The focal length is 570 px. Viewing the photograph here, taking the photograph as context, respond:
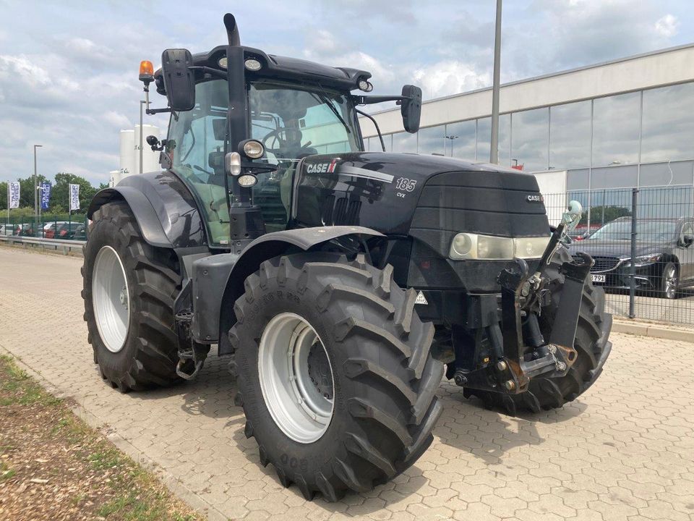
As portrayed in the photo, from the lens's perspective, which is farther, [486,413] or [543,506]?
[486,413]

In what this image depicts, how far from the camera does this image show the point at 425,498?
10.3ft

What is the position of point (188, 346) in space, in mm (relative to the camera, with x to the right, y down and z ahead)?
(-1262, 687, 4535)

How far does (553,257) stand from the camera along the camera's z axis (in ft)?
13.1

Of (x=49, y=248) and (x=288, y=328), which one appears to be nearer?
(x=288, y=328)

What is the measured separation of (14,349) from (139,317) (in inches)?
124

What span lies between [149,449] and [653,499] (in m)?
3.08

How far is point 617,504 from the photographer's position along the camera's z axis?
3084mm

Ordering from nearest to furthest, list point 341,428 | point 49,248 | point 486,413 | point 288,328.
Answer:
point 341,428, point 288,328, point 486,413, point 49,248

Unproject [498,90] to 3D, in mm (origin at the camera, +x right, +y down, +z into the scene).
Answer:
(2940, -3291, 11070)

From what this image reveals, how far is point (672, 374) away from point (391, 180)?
4.11 meters

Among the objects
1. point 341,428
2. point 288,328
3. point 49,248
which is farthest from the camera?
point 49,248

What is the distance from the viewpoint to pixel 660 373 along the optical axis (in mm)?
5859

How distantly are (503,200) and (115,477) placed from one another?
287cm

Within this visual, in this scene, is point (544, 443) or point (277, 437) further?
point (544, 443)

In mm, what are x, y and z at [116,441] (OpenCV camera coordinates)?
(-1577, 1236, 3893)

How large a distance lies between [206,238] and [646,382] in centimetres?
434

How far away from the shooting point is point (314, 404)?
3.45 metres

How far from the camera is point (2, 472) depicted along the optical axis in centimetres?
349

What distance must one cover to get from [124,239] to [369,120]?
2.37 metres

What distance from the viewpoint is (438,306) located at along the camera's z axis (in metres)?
3.50

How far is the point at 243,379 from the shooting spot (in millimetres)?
3449

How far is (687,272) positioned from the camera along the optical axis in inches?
353
